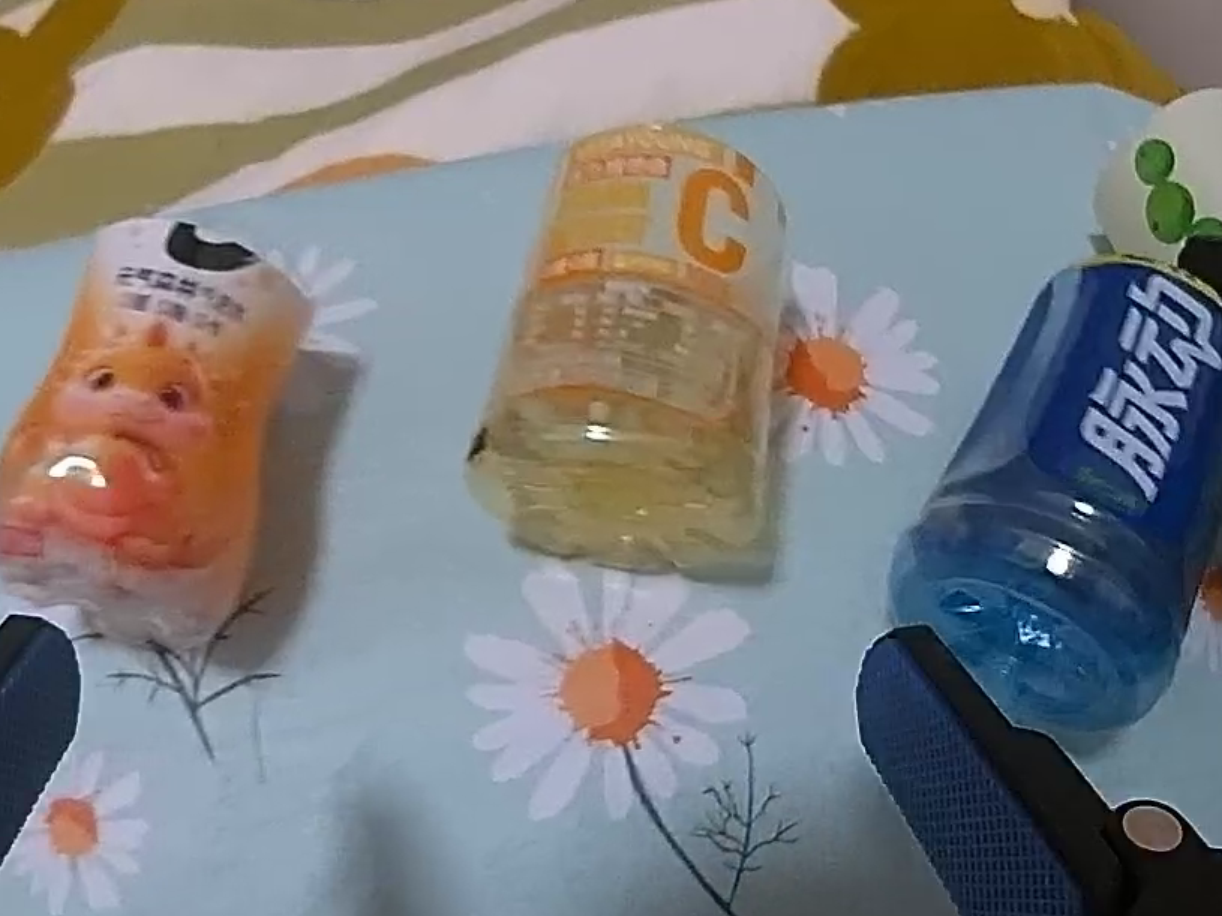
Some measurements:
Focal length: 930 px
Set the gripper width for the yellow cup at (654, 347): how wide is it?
approx. 6 centimetres

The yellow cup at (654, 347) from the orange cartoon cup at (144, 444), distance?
approx. 10 centimetres

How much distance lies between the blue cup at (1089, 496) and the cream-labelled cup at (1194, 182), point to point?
approx. 11 centimetres

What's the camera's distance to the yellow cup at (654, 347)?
approx. 17 centimetres

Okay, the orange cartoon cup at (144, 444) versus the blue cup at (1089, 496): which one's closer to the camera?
the blue cup

